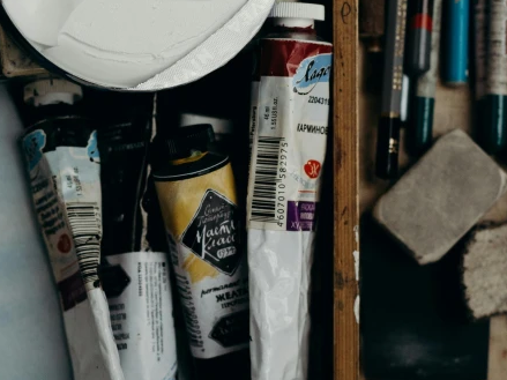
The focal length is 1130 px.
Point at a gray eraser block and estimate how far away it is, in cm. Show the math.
Position in the image: (441, 196)
Edges: (399, 240), (485, 153)
Apparent size = √((485 − 399)² + (240 − 153)²) = 122 px
Real size ≈ 4.8 cm
Depth = focal length × real size ÷ apparent size = 1130 × 4.8 ÷ 122 = 44.5 cm
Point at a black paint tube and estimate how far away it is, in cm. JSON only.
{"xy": [213, 305], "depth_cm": 40.1}
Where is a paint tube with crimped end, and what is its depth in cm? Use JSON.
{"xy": [286, 200], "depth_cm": 39.1}
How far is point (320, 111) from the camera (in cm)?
39.1
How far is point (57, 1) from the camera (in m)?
0.354
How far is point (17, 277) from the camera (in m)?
0.413
